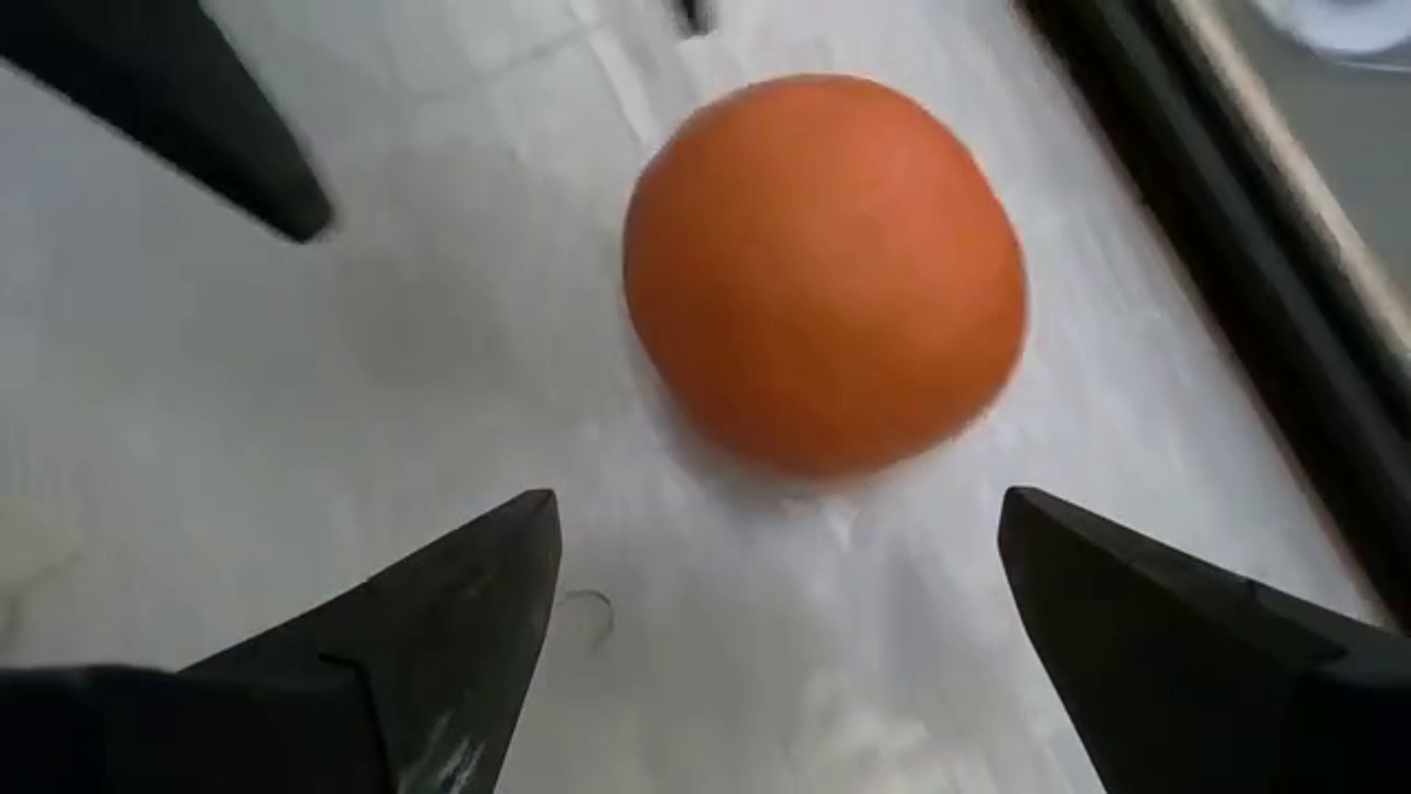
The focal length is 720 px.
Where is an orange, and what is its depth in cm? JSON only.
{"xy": [825, 261], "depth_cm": 11.9}
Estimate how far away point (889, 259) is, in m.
0.119
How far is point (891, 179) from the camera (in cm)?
12.3
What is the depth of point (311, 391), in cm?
18.1
